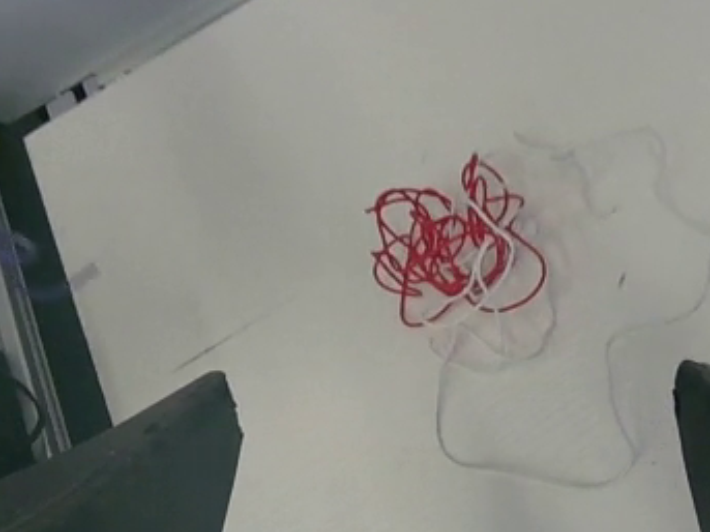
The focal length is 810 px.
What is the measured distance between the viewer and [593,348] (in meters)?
0.374

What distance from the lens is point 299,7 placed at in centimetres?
52.1

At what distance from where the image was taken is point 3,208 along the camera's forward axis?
55.3 centimetres

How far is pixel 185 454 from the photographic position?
124 millimetres

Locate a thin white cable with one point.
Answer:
[506,468]

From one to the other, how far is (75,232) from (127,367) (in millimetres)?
100

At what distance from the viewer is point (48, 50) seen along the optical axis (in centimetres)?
60.0

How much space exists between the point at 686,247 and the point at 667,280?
0.019 m

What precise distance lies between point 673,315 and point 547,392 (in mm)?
70

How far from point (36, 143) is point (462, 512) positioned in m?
0.369

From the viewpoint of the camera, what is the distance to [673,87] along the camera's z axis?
409mm

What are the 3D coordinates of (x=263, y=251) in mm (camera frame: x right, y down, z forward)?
(-49, -8, 461)

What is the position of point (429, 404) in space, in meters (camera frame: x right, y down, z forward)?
(0.037, 0.068, 0.393)

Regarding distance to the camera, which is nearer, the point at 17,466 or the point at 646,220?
the point at 646,220

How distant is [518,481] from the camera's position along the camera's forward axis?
1.193ft

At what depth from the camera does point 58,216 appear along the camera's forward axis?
52.3cm

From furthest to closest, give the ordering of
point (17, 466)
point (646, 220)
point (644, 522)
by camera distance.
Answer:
point (17, 466) > point (646, 220) > point (644, 522)

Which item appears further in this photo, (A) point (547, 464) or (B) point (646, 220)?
(B) point (646, 220)

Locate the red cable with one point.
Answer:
(452, 243)
